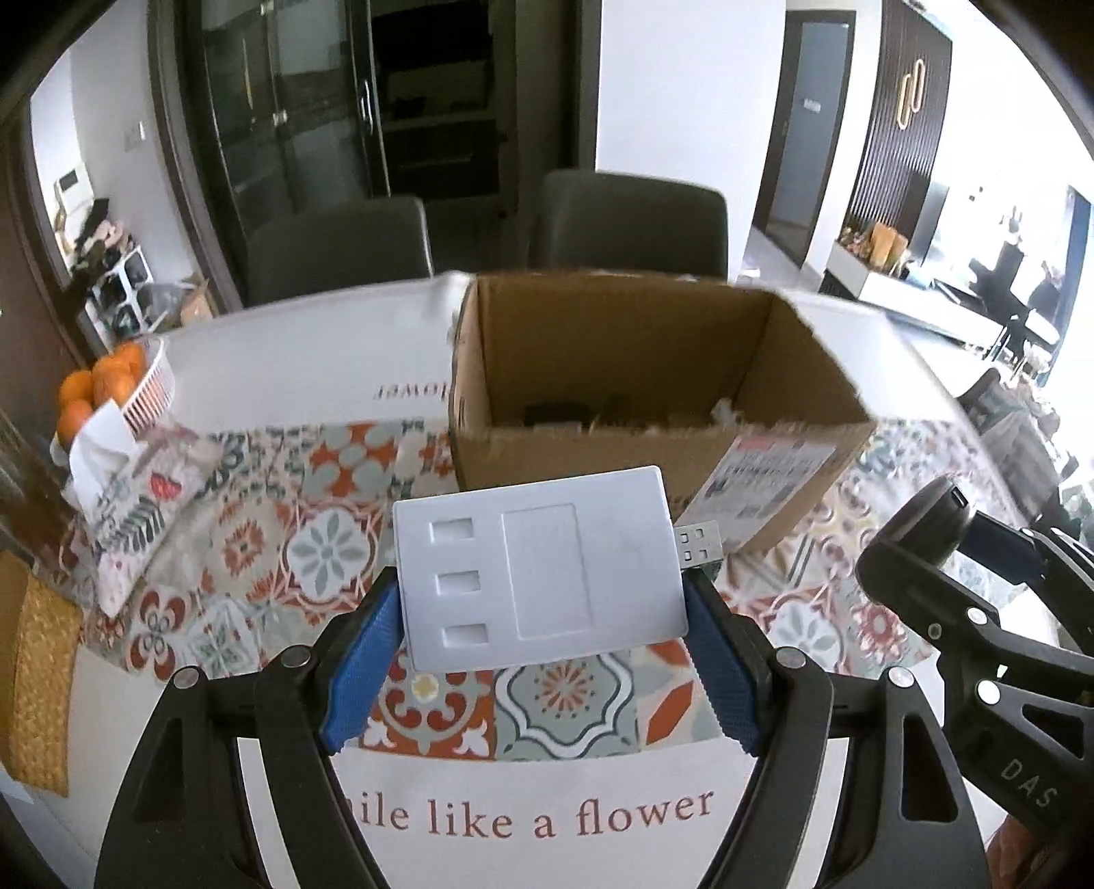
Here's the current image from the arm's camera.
* **gripper opening for the flat white plastic hub near (541, 565) (meters):** 0.047
* **larger camera distance the metal USB plug near (699, 542) or the worktop near (520, 821):** worktop
